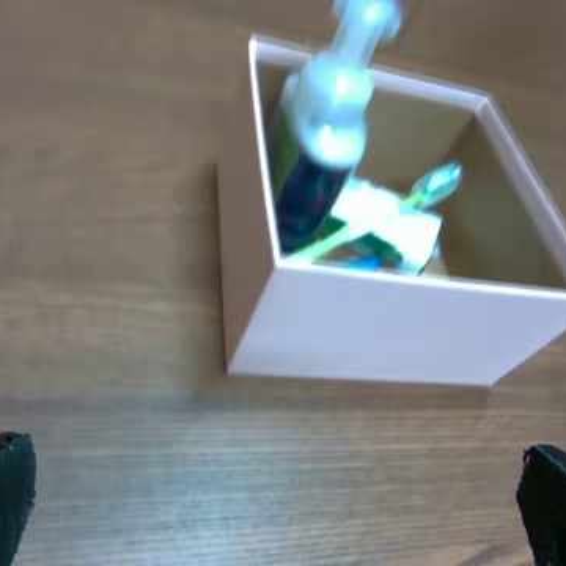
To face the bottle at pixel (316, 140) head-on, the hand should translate 23 mm right and 19 mm up.
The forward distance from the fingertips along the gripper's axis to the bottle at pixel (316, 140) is 220 mm.
